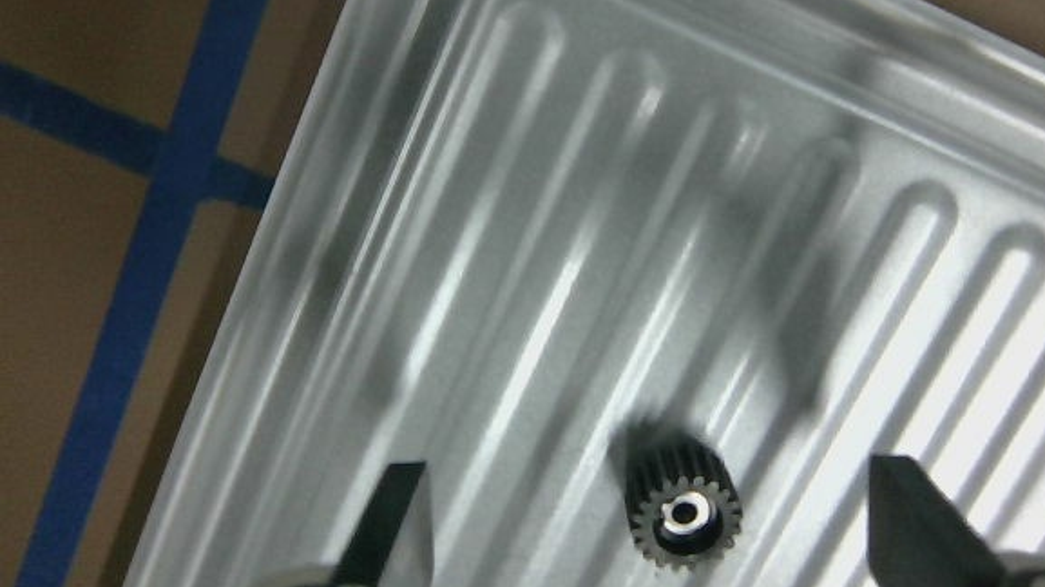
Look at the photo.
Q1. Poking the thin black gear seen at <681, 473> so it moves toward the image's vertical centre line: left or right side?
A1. right

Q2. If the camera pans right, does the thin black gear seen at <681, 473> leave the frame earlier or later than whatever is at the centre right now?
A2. later

